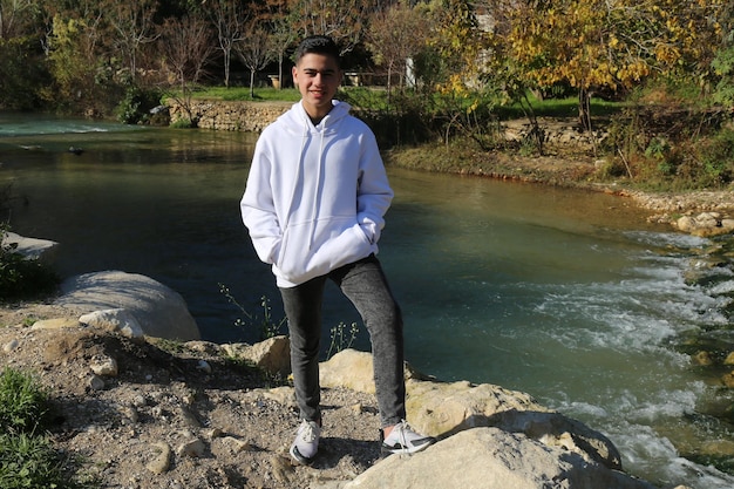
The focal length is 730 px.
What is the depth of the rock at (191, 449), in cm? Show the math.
Endpoints: (177, 448), (205, 448)
Physical span: about 12.1 cm
Apparent span = 205 - 177 = 28 px
Distance from the camera = focal length * physical span / apparent span = 730 * 12.1 / 28 = 315.5 cm
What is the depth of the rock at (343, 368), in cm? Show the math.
Endpoints: (319, 371), (373, 371)
Physical span: about 33.2 cm
Apparent span = 373 - 319 = 54 px
Distance from the camera = focal length * physical span / apparent span = 730 * 33.2 / 54 = 448.8 cm
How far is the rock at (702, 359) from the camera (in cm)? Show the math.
Endpoints: (691, 358), (713, 358)
Physical span: about 20.4 cm
Apparent span = 713 - 691 = 22 px
Distance from the camera = focal length * physical span / apparent span = 730 * 20.4 / 22 = 676.9 cm
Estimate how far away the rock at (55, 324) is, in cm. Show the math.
Endpoints: (31, 326), (79, 321)
Physical span: about 29.9 cm
Apparent span = sqrt((79 - 31)^2 + (326 - 321)^2) = 48 px
Distance from the camera = focal length * physical span / apparent span = 730 * 29.9 / 48 = 454.7 cm
